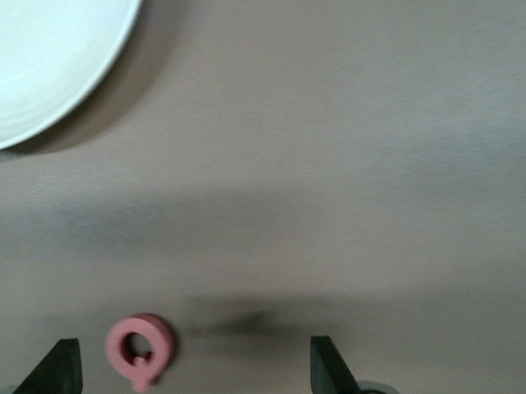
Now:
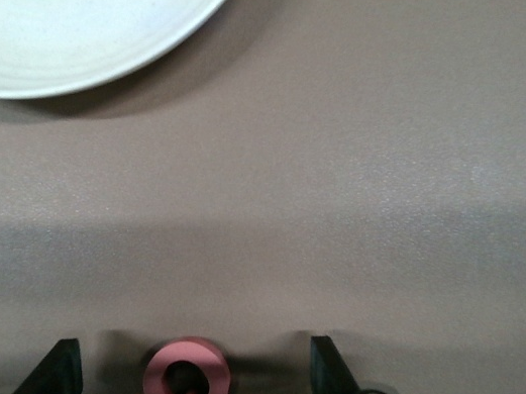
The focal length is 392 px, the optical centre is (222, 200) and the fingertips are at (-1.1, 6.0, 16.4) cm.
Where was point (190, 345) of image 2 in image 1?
[138, 320]
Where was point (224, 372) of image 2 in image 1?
[165, 338]
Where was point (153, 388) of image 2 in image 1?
[113, 351]
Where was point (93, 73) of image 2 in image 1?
[37, 120]
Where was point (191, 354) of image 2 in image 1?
[139, 328]
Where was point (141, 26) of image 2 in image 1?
[68, 74]
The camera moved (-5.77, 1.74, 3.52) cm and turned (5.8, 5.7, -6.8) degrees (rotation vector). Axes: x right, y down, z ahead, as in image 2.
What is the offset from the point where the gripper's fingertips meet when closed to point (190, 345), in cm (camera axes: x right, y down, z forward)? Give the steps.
In image 1: (138, 320)
Lens distortion: small
Without the rotation = (138, 320) rotated by (-5.8, -5.7, 6.8) degrees = (75, 355)
Shift in x = 75 - 190 = -115 px
Pixels from centre = 75 - 222 = -147 px
Depth = (focal length × move right - pixels from centre × move ahead) / shift = (392 × (-5.77) - (-147) × 3.52) / (-115) = (-2261.84 - (-517.44)) / (-115) = -1744.4 / (-115) = 15.2 cm
Right of the camera = (x - centre x) × depth / focal length = (190 - 222) × 15.2 / 392 = -1.2 cm
Down from the camera = (y - centre y) × depth / focal length = (345 - 200) × 15.2 / 392 = 5.6 cm
From the fingertips = (right, down, depth) - fingertips = (-1.2, 5.6, 15.2) - (-1.1, 6.0, 16.4) = (-0.1, -0.4, -1.2) cm
Between the fingers? yes
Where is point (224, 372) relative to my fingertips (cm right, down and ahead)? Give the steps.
In image 1: (165, 338)
Lens distortion: small
Without the rotation = (165, 338) rotated by (-5.8, -5.7, 6.8) degrees = (102, 377)
Shift in x = 102 - 224 = -122 px
Pixels from centre = 102 - 222 = -120 px
Depth = (focal length × move right - pixels from centre × move ahead) / shift = (392 × (-5.77) - (-120) × 3.52) / (-122) = (-2261.84 - (-422.4)) / (-122) = -1839.44 / (-122) = 15.1 cm
Right of the camera = (x - centre x) × depth / focal length = (224 - 222) × 15.1 / 392 = 0.1 cm
Down from the camera = (y - centre y) × depth / focal length = (372 - 200) × 15.1 / 392 = 6.6 cm
From the fingertips = (right, down, depth) - fingertips = (0.1, 6.6, 15.1) - (-1.1, 6.0, 16.4) = (1.2, 0.6, -1.3) cm
Between the fingers? yes
